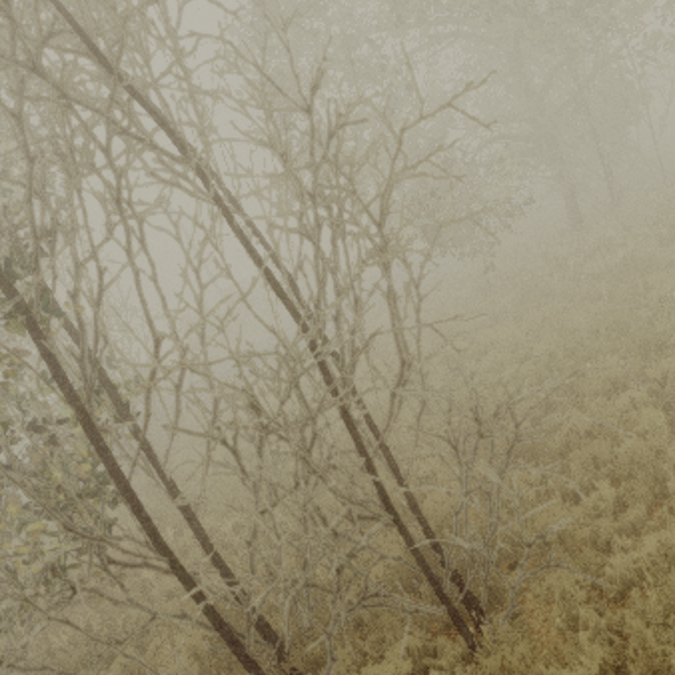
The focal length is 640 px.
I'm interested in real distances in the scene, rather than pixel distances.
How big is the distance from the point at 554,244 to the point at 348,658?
50.3ft

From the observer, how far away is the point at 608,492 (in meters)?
6.63

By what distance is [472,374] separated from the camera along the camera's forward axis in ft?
21.5

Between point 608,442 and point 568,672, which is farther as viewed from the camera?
point 608,442

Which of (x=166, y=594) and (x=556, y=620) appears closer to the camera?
(x=556, y=620)

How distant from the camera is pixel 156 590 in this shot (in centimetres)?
972

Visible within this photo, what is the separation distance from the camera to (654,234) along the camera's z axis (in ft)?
48.9

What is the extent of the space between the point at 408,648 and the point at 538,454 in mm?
3365

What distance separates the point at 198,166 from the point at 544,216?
2051cm

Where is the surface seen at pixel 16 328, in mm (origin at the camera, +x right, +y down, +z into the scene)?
(-2681, -35, 5402)

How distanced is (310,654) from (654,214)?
49.5 ft

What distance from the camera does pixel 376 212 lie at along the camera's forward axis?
22.4 metres

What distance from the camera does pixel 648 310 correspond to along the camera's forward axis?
11.2 m

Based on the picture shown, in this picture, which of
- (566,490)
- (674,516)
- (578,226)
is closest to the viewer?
(674,516)

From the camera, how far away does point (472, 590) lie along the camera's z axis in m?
6.09

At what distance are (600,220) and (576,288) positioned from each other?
4575 mm

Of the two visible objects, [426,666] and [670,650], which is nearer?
[670,650]

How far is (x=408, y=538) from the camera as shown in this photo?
551cm

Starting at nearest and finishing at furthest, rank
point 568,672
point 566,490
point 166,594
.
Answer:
1. point 568,672
2. point 566,490
3. point 166,594

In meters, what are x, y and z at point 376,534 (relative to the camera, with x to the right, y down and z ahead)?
(0.51, 2.61, 8.07)

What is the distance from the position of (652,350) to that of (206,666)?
305 inches

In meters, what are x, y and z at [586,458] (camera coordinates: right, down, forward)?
(2.90, 1.45, 7.33)

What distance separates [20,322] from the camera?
214 inches
